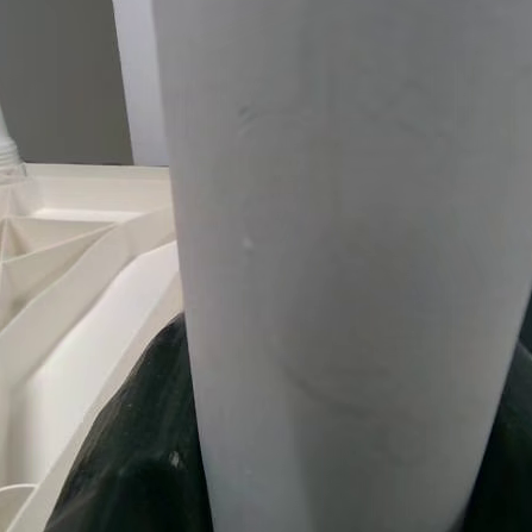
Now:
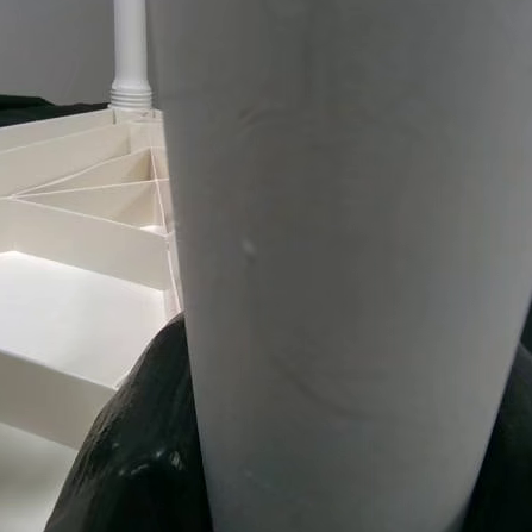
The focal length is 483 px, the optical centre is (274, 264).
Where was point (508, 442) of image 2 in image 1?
on the gripper
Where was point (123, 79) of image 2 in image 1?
out of view
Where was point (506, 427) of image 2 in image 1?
on the gripper
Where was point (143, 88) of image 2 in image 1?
[5, 144]
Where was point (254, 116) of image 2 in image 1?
moved
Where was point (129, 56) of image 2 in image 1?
out of view
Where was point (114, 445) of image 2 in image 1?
on the gripper
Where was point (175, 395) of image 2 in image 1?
on the gripper
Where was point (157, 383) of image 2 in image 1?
on the gripper
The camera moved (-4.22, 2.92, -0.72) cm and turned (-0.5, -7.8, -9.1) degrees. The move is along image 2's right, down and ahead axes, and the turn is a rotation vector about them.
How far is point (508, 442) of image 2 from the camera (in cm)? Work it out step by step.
Match in image 1: it moves with the camera, so can't triangulate
Estimated depth: about 5.6 cm
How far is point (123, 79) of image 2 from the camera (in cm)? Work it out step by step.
Match in image 1: out of view, so can't triangulate
Estimated depth: about 50.4 cm
